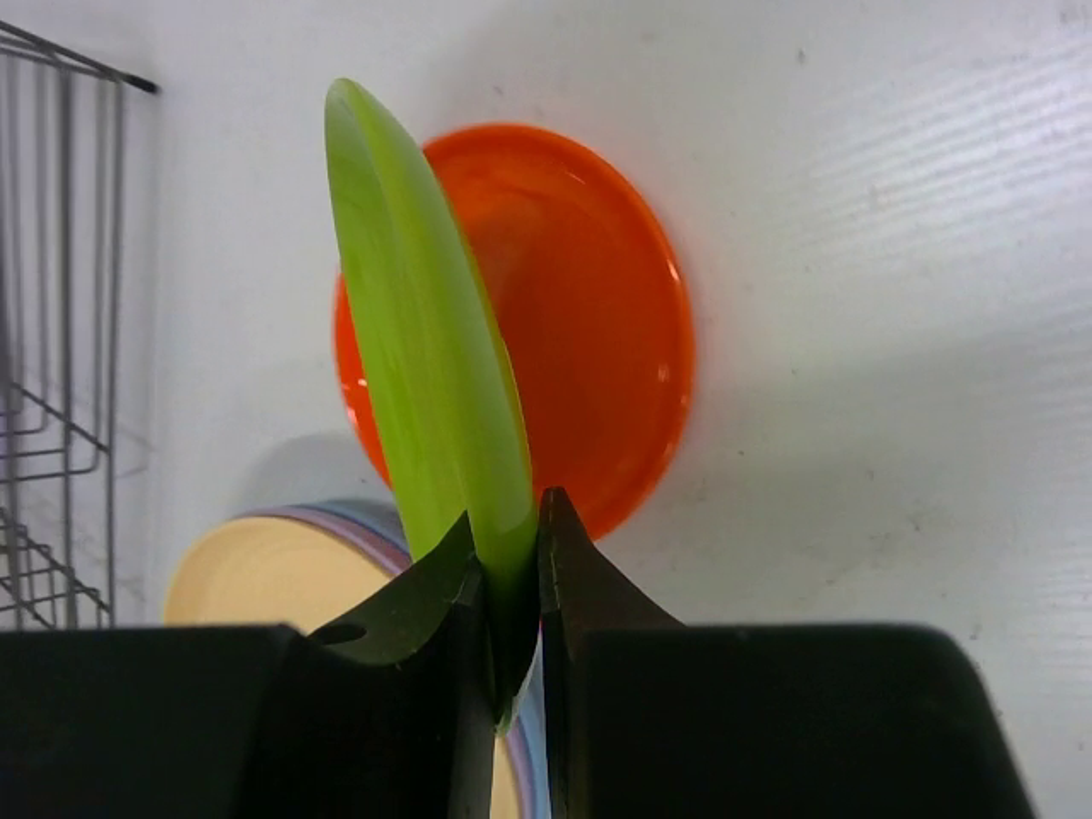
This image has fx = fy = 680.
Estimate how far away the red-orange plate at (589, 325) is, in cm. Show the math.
True span ~ 12.3 cm
Edges: (524, 127), (644, 495)
Span in pixels = sqrt((644 - 524)**2 + (495 - 127)**2) = 387 px
Depth = focal length * true span / span in pixels = 680 * 12.3 / 387 = 21.6 cm
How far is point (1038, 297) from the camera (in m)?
0.165
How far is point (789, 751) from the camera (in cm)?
3.0
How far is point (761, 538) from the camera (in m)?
0.212
